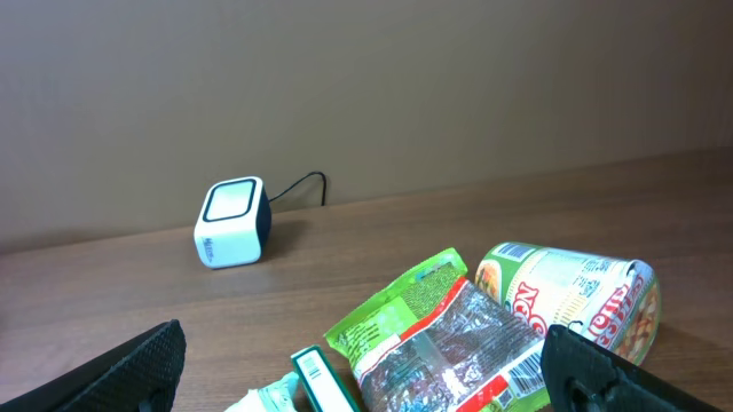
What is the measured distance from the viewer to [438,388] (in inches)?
9.59

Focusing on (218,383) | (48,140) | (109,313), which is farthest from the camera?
(48,140)

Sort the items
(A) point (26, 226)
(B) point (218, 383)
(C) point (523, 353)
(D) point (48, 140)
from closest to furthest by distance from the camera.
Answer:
1. (C) point (523, 353)
2. (B) point (218, 383)
3. (D) point (48, 140)
4. (A) point (26, 226)

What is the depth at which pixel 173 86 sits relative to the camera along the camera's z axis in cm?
57.7

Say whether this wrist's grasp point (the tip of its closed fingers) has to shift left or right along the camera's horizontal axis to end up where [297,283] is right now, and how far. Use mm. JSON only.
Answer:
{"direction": "left", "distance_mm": 80}

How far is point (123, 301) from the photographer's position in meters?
0.489

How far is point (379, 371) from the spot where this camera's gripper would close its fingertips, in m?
0.205

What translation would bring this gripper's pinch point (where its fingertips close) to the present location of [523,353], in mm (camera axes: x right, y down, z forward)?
(100, 57, 134)

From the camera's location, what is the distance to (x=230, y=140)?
2.010 feet

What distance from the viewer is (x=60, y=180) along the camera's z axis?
65.9 cm

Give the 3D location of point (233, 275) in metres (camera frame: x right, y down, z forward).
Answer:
(-0.174, 0.094, 0.497)

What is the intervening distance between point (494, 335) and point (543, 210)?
31.6 centimetres

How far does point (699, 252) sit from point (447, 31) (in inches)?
15.72

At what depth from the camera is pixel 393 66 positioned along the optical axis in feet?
1.806

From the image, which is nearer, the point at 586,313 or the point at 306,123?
the point at 586,313

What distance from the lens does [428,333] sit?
0.280 metres

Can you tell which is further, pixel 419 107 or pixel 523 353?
pixel 419 107

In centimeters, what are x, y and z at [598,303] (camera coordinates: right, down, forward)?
(14.9, 6.3, 23.4)

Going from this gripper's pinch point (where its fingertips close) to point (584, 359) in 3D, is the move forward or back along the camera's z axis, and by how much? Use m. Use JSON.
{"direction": "back", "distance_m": 0.018}

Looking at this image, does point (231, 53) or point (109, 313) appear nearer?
point (109, 313)

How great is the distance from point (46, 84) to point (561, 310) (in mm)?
766

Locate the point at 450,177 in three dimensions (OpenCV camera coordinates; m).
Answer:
(0.147, -0.045, 0.624)

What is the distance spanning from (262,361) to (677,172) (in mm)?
612

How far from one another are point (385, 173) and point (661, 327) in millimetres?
414

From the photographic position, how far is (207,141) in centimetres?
61.5

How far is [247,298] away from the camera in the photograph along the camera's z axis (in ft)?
1.459

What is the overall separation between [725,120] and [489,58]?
1.252 feet
